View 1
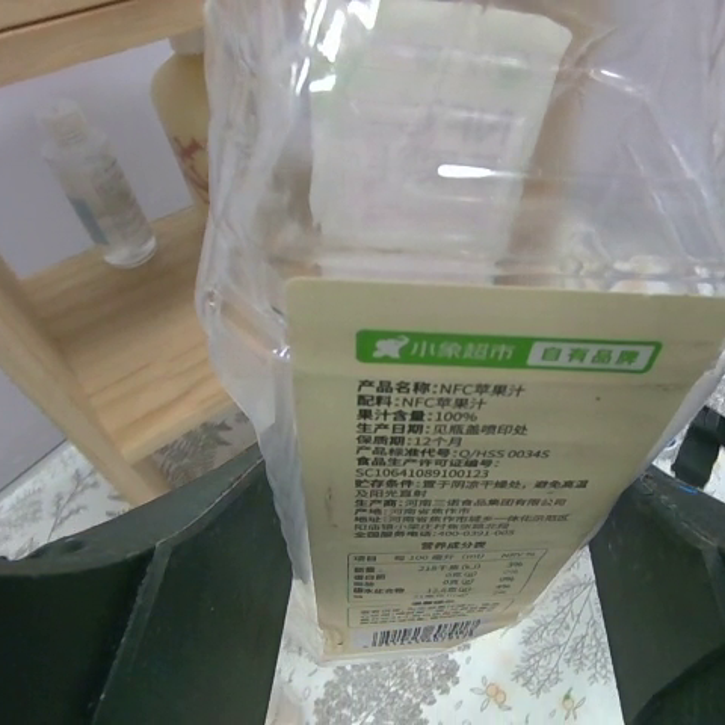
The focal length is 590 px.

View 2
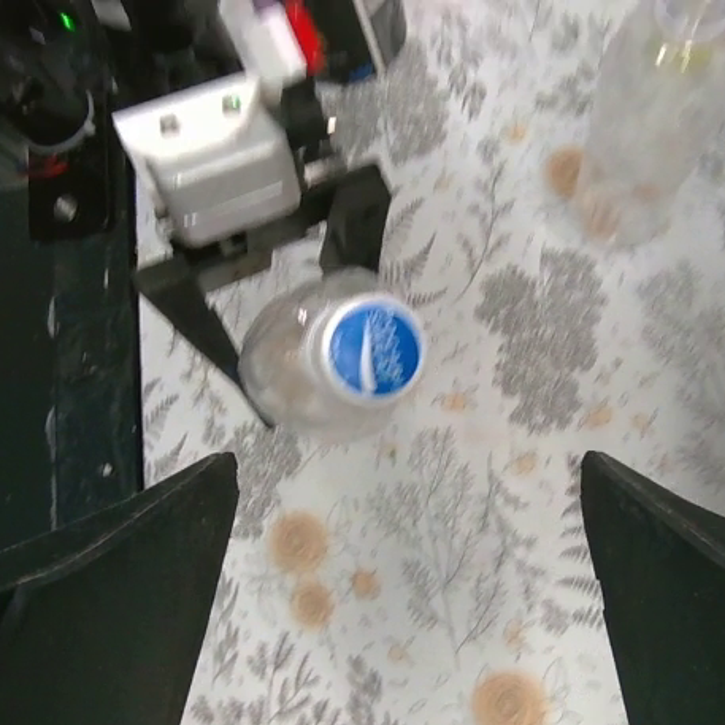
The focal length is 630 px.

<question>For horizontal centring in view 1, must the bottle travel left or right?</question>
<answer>right</answer>
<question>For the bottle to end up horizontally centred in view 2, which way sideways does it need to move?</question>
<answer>left</answer>
